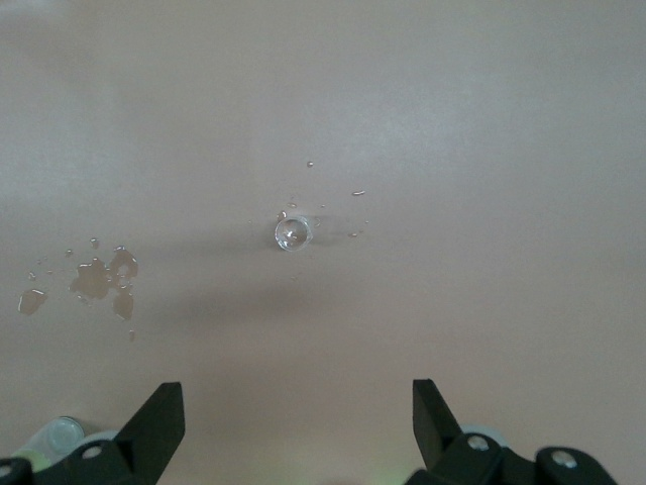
Estimate the distance that separates pixel column 290, row 349 and the tumbler @ column 292, row 232. 19.9cm.
Does the tumbler @ column 292, row 232 fall at a range of less than 100cm from the camera? Yes.
What's the z-distance of pixel column 343, row 343 from the camera? 66.0cm.
Tell me the distance between the camera and pixel column 388, row 293. 64.5cm.
Distance of pixel column 290, row 349 from the lens? 66.3cm.
What's the camera depth reading for pixel column 542, row 212? 61.9cm.
